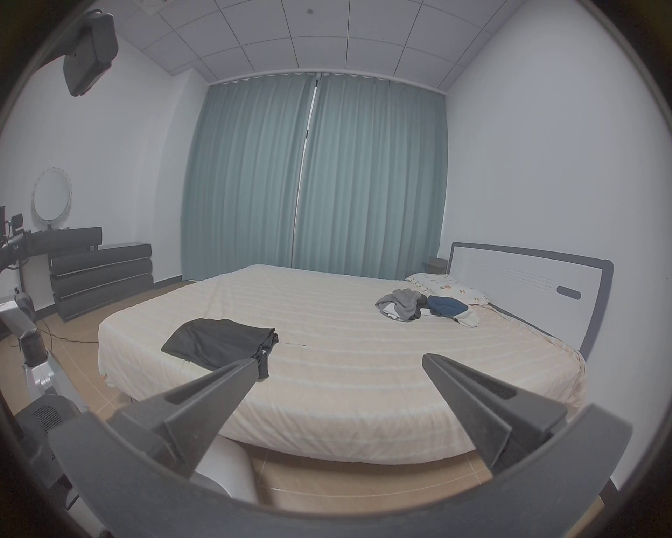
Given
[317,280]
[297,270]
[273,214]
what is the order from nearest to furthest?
[317,280], [297,270], [273,214]

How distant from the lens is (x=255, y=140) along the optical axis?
5.809 feet

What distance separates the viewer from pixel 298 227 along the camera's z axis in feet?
6.366

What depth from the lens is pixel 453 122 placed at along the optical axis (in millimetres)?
1534

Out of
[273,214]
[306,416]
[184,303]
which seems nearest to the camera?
[306,416]

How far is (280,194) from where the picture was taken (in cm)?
188.1

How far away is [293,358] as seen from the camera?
47.9cm

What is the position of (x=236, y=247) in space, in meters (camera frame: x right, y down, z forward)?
(-1.186, -0.269, 1.992)

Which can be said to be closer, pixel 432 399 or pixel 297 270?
pixel 432 399

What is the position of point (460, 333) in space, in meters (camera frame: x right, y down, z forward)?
(0.560, 0.287, 0.696)

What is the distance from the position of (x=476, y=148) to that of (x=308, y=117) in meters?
1.819

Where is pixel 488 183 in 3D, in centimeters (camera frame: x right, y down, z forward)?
(129.5, -73.6, 116.9)

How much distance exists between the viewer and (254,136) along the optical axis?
5.772ft

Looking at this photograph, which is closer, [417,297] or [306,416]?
[306,416]

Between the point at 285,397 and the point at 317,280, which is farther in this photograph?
the point at 317,280

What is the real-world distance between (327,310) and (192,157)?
2.701 meters

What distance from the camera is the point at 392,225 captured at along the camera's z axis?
192.0 cm

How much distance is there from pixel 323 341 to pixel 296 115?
2362 millimetres

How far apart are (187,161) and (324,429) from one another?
9.980 feet

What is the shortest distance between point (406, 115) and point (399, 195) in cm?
105.0

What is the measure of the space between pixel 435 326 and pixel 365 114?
2.273m

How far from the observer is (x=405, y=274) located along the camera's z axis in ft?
6.714

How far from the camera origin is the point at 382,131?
1.731m
